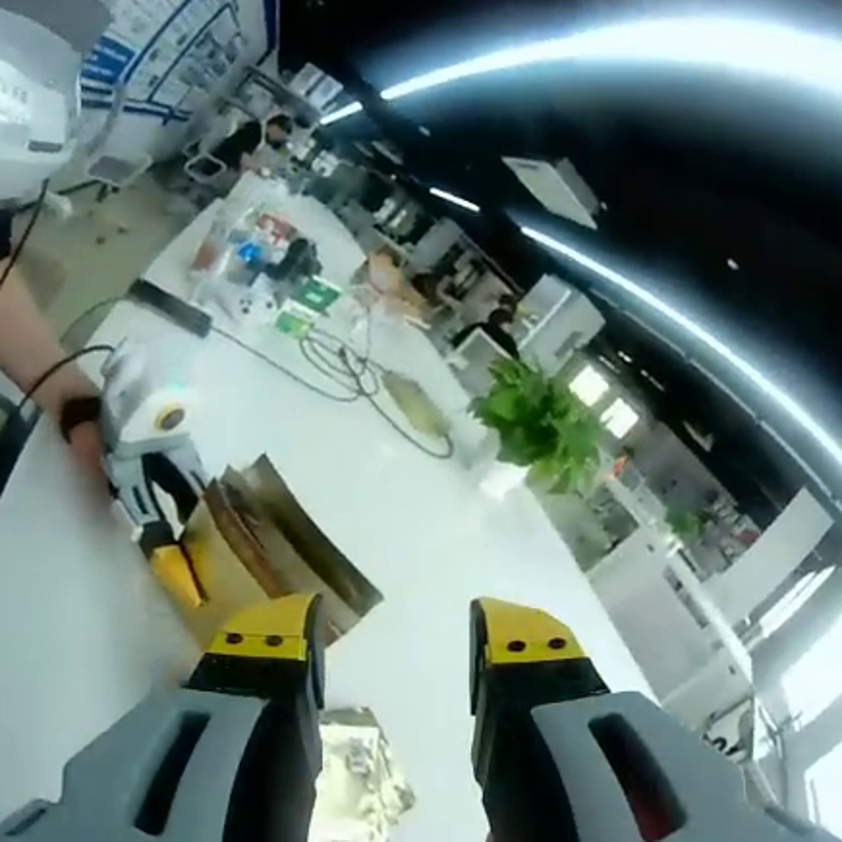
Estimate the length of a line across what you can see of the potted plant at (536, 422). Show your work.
Real size: about 25.0 cm
Endpoints: (535, 366), (538, 477)
Apparent size = sqrt((538 - 535)^2 + (477 - 366)^2) = 111 px
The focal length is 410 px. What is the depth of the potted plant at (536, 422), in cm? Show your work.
Distance from the camera = focal length * real size / apparent size = 410 * 25.0 / 111 = 92.3 cm
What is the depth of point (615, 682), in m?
0.639
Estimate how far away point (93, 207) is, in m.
2.230
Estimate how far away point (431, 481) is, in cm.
80.8
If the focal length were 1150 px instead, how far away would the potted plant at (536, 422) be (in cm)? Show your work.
Distance from the camera = focal length * real size / apparent size = 1150 * 25.0 / 111 = 259.0 cm
